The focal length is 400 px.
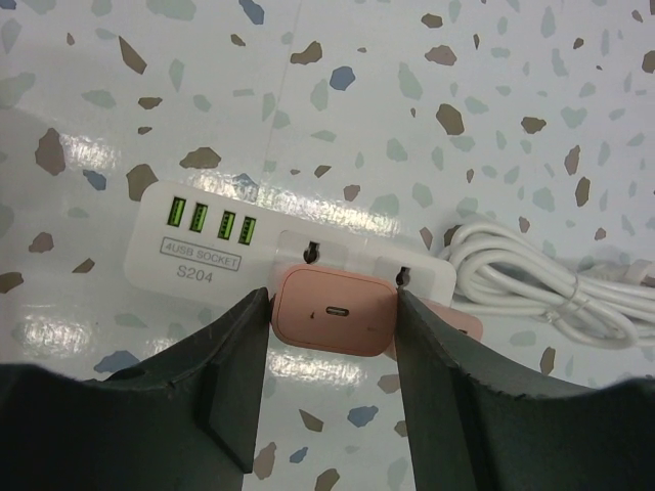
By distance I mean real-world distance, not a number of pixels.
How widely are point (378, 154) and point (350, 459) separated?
0.18m

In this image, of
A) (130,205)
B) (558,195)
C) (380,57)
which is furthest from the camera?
(558,195)

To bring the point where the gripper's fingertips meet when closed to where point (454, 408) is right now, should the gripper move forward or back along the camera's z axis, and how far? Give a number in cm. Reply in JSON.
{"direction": "back", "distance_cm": 7.8}

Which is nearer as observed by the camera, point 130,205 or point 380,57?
point 130,205

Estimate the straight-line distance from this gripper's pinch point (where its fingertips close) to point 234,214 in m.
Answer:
0.06

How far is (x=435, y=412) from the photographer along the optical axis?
8.6cm

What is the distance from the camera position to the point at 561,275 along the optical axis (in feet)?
0.76

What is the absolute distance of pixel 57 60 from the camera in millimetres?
182

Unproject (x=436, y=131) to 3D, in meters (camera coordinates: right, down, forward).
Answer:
(0.060, -0.072, 0.240)

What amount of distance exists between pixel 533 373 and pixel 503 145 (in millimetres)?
212

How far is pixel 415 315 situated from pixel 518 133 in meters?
0.20

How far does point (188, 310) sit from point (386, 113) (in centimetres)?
15.3

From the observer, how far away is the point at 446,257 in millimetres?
234

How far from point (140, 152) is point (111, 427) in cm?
17.5

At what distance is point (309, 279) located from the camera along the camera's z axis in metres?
0.14

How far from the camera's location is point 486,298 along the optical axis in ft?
0.76

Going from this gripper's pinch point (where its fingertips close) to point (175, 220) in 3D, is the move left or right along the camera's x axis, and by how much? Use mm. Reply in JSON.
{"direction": "left", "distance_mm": 67}

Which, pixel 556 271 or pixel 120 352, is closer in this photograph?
pixel 120 352

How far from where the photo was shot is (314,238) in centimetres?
19.1

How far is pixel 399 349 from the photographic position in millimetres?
131

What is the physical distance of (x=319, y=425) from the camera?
8.95 inches

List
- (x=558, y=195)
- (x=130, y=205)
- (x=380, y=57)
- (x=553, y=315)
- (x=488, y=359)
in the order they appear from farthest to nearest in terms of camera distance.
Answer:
(x=558, y=195)
(x=553, y=315)
(x=380, y=57)
(x=130, y=205)
(x=488, y=359)

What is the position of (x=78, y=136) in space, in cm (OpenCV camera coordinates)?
(-12.0, -5.4, 18.6)

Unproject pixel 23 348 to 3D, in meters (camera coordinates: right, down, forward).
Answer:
(-0.144, 0.045, 0.184)

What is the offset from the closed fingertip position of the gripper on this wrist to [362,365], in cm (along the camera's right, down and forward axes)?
(1.7, 4.8, 8.4)

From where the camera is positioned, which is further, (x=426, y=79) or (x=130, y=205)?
(x=426, y=79)

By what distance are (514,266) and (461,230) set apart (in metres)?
0.04
